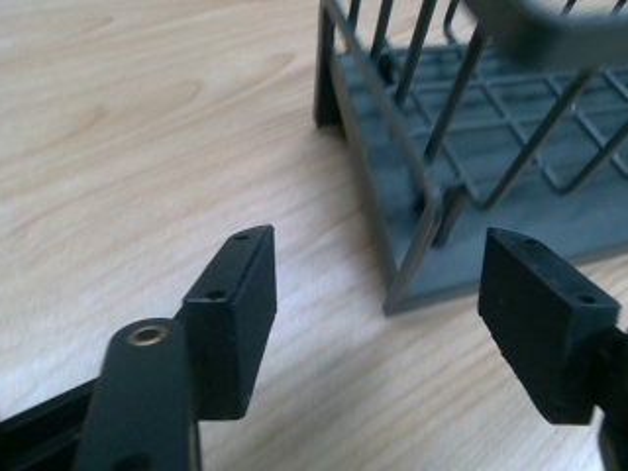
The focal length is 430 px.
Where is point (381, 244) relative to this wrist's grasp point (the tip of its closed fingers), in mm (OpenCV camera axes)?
(6, -5, 27)

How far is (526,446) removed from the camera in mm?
125

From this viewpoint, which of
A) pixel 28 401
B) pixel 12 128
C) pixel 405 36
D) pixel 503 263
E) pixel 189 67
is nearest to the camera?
pixel 503 263

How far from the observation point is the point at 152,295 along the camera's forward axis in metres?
0.143

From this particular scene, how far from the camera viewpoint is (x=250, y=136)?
183mm

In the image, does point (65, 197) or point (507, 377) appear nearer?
point (507, 377)

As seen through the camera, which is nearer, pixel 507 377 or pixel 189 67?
pixel 507 377

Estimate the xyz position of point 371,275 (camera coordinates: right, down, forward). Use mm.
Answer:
(21, 15, 153)

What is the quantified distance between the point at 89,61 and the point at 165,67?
0.034m

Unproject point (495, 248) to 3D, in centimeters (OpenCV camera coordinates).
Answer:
(3.9, 0.3, 8.8)

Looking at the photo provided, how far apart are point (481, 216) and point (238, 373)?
4.05 inches

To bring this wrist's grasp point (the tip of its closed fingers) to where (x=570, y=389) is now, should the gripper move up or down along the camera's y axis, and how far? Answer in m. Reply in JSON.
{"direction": "down", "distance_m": 0.018}

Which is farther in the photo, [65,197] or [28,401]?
[65,197]

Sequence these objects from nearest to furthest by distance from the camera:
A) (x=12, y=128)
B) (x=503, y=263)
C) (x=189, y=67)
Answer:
(x=503, y=263), (x=12, y=128), (x=189, y=67)

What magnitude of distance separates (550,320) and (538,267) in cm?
1.1

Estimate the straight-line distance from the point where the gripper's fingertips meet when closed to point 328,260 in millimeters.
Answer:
43

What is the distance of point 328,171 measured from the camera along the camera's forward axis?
0.579 ft

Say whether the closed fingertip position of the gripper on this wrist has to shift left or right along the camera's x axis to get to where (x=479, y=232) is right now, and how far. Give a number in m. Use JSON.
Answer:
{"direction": "right", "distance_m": 0.040}

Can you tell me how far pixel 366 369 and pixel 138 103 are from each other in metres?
0.146

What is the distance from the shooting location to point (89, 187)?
6.38 inches

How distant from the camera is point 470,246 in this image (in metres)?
0.140

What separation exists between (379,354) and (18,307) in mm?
114

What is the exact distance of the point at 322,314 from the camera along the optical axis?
0.472 ft

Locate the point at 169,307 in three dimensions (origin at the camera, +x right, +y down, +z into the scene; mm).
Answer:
(-47, 23, 141)

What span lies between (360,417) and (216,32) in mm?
195

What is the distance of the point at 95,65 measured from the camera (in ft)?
0.650

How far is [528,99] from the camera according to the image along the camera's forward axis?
6.78 inches
